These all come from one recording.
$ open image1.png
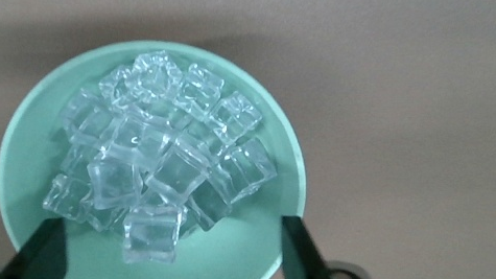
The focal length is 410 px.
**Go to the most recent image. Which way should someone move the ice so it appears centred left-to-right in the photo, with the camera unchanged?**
right

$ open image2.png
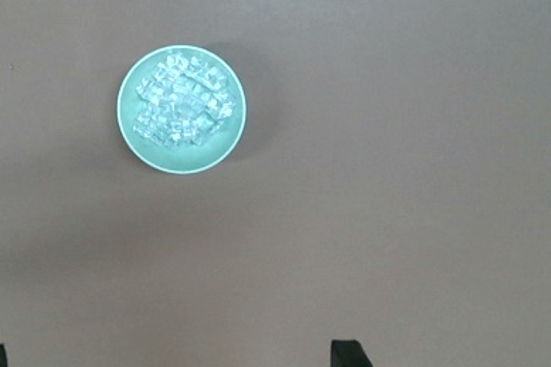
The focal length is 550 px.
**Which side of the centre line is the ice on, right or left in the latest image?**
left

